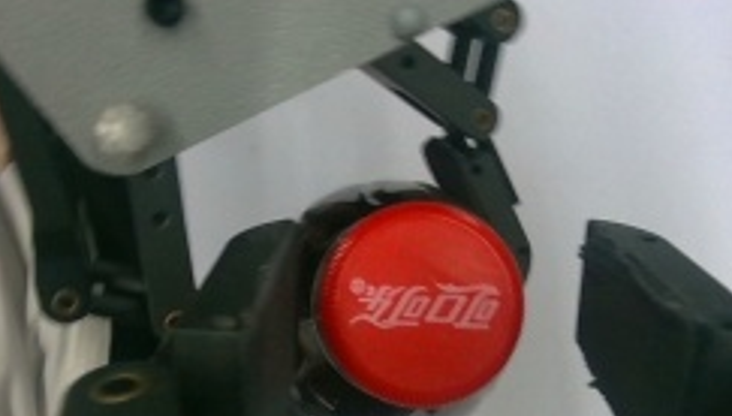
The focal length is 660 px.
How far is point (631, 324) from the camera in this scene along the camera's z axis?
88 mm

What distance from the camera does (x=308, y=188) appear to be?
310 millimetres

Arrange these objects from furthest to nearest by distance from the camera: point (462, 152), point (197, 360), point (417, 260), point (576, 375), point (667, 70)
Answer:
point (667, 70)
point (576, 375)
point (462, 152)
point (417, 260)
point (197, 360)

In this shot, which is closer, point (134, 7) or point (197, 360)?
point (197, 360)

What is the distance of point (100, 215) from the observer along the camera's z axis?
0.16 meters

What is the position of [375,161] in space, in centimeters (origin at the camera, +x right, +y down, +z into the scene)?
(0.5, -2.2, 31.3)

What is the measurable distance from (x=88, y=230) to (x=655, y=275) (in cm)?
12.8

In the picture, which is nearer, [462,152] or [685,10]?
[462,152]

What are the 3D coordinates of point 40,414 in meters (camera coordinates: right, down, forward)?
(-0.149, 0.095, 0.297)

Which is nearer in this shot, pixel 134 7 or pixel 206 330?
pixel 206 330

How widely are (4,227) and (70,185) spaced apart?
18.4cm

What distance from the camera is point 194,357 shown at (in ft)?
0.23

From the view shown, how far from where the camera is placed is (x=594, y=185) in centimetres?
31.1

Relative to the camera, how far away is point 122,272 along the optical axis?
0.16 m

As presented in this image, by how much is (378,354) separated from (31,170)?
0.331 ft

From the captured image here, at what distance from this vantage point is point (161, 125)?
109mm

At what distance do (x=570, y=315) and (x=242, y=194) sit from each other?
0.535ft

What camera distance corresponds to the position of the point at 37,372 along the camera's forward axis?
298 millimetres

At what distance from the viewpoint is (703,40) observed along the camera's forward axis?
12.81 inches

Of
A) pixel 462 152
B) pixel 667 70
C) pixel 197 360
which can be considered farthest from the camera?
pixel 667 70

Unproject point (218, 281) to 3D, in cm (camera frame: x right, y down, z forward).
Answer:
(-1.9, 0.9, 8.4)

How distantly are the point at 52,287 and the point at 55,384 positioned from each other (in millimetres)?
170
